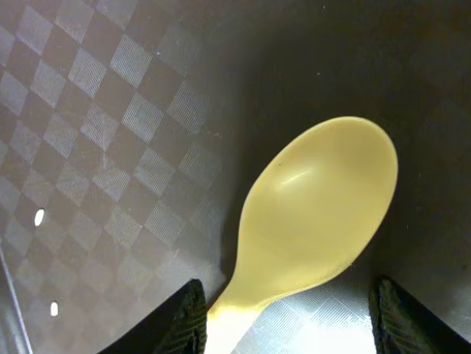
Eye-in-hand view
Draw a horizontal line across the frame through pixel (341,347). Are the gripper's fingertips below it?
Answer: No.
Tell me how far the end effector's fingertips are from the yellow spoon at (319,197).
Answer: The yellow spoon at (319,197) sits 3.3 cm from the gripper's fingertips.
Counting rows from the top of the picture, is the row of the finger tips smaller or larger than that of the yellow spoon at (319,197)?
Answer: The row number is larger for the finger tips.
